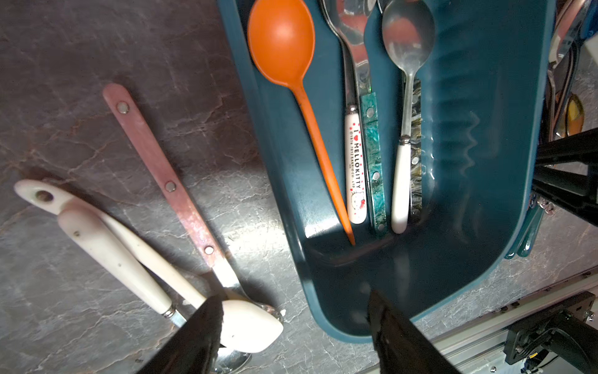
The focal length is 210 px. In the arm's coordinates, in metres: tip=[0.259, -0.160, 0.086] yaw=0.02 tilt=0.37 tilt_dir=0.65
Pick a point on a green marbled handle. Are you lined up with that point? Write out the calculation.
Green marbled handle: at (377, 205)
Where the gripper would land: (268, 230)
Offset right in the picture ≈ 0.089 m
Offset up in the picture ≈ 0.013 m
Picture right, in the arm's axes = (cos(yaw), sin(yaw)) = (cos(0.02), sin(0.02)) = (1.000, 0.020)
Picture up, in the arm's axes = (-sin(yaw), cos(yaw)) = (-0.020, 1.000)
Move = offset right * picture right + offset up * picture up = 0.089 * (1.000, 0.020) + 0.013 * (-0.020, 1.000) = (0.089, 0.015) m
Target = tip + move = (0.259, -0.160) + (0.089, 0.015) = (0.348, -0.145) m
Length of the move = sqrt(0.089^2 + 0.015^2) = 0.090 m
Lined up (within 0.02 m)? 0.090 >= 0.02, so no
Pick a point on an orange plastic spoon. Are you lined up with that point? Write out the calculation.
Orange plastic spoon: at (281, 33)
Where the gripper would land: (268, 230)
Offset right in the picture ≈ 0.008 m
Offset up in the picture ≈ 0.121 m
Picture right, in the arm's axes = (cos(yaw), sin(yaw)) = (cos(0.02), sin(0.02)) = (1.000, 0.020)
Picture up, in the arm's axes = (-sin(yaw), cos(yaw)) = (-0.020, 1.000)
Move = offset right * picture right + offset up * picture up = 0.008 * (1.000, 0.020) + 0.121 * (-0.020, 1.000) = (0.006, 0.121) m
Target = tip + move = (0.259, -0.160) + (0.006, 0.121) = (0.265, -0.039) m
Length of the move = sqrt(0.006^2 + 0.121^2) = 0.121 m
Lined up (within 0.02 m)? 0.121 >= 0.02, so no
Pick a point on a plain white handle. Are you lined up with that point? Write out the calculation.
Plain white handle: at (401, 187)
Where the gripper would land: (268, 230)
Offset right in the picture ≈ 0.109 m
Offset up in the picture ≈ 0.028 m
Picture right, in the arm's axes = (cos(yaw), sin(yaw)) = (cos(0.02), sin(0.02)) = (1.000, 0.020)
Picture up, in the arm's axes = (-sin(yaw), cos(yaw)) = (-0.020, 1.000)
Move = offset right * picture right + offset up * picture up = 0.109 * (1.000, 0.020) + 0.028 * (-0.020, 1.000) = (0.108, 0.030) m
Target = tip + move = (0.259, -0.160) + (0.108, 0.030) = (0.367, -0.130) m
Length of the move = sqrt(0.108^2 + 0.030^2) = 0.112 m
Lined up (within 0.02 m)? 0.112 >= 0.02, so no
